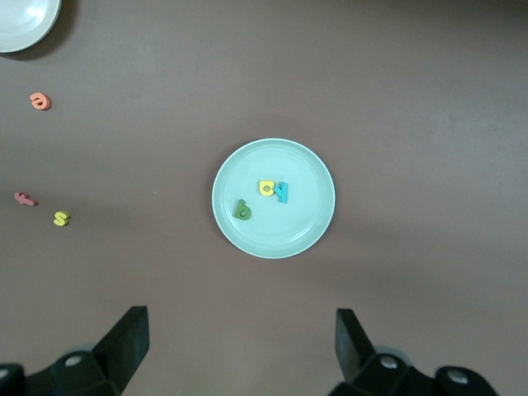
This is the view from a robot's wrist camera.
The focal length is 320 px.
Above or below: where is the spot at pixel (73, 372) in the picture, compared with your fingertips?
below
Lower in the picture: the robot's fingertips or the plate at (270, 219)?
the robot's fingertips
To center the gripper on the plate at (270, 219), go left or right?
right
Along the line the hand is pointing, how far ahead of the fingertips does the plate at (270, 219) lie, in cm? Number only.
37.8
